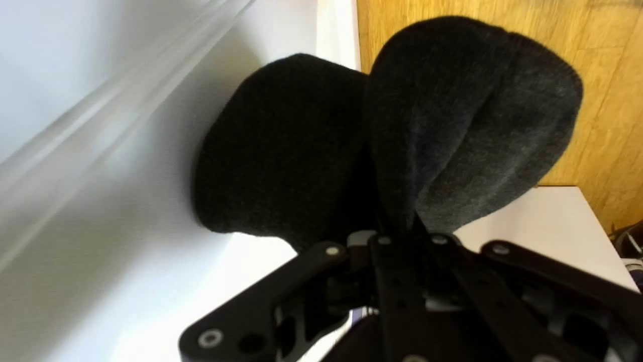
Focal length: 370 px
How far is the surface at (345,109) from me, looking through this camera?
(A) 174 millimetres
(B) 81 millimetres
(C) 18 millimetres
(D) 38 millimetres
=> (A)
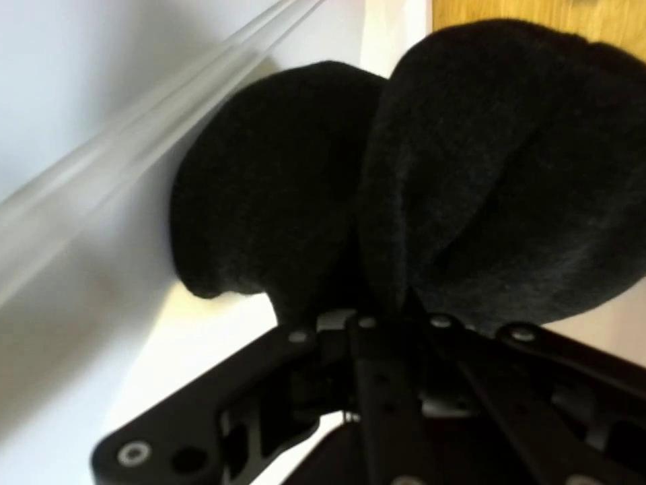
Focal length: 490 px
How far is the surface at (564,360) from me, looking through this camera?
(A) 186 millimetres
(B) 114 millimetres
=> (B)
